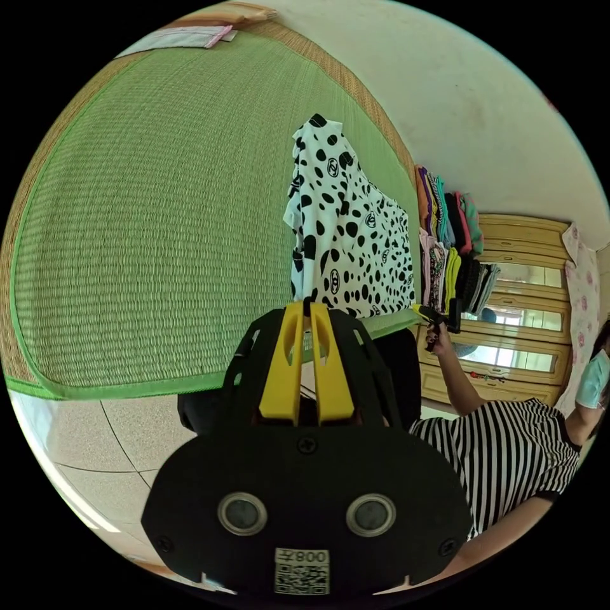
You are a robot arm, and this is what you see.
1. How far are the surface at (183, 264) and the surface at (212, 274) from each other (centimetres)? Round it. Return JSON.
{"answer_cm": 3}
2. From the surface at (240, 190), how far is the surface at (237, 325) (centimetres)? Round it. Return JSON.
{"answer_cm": 16}
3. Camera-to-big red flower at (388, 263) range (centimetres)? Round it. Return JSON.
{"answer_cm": null}
